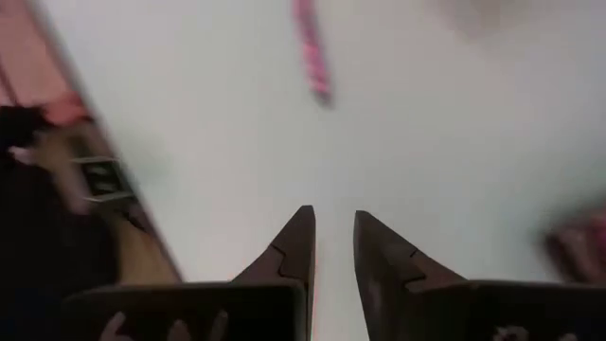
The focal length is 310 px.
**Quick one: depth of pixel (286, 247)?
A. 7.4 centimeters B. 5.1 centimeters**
A.

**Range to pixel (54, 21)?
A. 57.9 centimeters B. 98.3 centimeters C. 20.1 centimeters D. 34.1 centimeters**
D.

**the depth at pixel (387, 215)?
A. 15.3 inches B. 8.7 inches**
B.

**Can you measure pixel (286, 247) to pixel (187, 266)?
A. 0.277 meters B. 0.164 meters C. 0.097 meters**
A.

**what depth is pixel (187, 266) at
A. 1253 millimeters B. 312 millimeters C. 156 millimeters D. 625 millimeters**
B.

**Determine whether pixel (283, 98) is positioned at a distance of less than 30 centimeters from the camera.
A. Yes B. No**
A.

